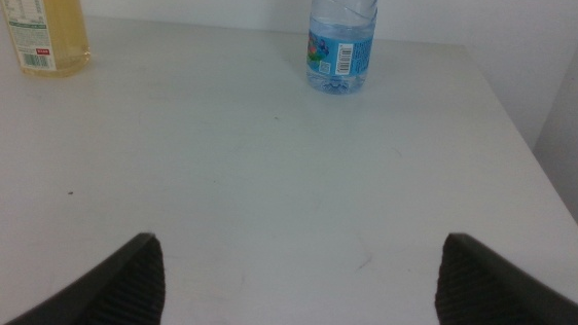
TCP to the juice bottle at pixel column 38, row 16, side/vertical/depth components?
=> 23.3 cm to the left, 3.1 cm up, 34.7 cm forward
